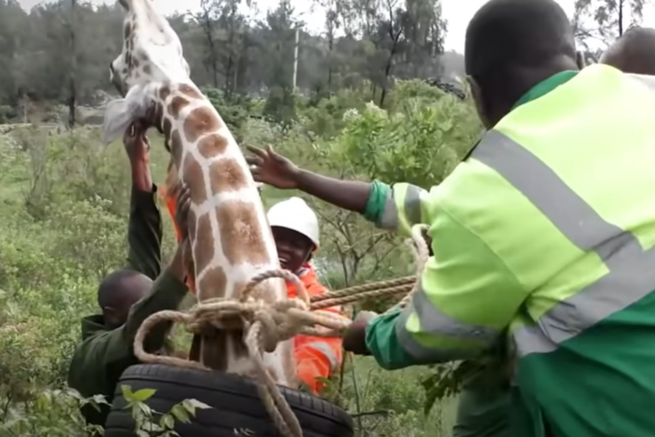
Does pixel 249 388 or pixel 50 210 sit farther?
pixel 50 210

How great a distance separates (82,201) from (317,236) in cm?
450

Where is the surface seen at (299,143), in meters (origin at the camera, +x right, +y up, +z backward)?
(-0.20, 0.54, -7.55)

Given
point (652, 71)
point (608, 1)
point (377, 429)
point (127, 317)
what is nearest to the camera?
point (127, 317)

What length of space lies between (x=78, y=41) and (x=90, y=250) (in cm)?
328

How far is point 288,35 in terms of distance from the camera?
38.0 ft

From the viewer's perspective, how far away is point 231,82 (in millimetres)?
10500

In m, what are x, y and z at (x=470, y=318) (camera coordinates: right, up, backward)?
(0.22, -0.15, -1.62)

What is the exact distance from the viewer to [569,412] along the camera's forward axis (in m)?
1.58

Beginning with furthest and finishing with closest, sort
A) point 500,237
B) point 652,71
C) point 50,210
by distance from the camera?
point 50,210
point 652,71
point 500,237

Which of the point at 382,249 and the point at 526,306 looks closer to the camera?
the point at 526,306

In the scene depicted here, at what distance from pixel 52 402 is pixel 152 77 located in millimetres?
951

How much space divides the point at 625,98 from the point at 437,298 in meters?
0.45

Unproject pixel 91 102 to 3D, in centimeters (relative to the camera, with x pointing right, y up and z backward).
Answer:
(-208, 103, -922)

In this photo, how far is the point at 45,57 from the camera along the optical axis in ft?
31.7

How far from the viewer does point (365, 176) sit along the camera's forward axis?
5059 mm

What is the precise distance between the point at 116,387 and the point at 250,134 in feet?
19.1

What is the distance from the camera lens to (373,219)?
247 cm

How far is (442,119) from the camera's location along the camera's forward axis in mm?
5680

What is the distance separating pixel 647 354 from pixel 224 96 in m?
8.45

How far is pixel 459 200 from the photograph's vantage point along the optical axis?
1.60m

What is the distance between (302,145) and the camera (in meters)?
7.43

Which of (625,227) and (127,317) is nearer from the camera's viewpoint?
(625,227)
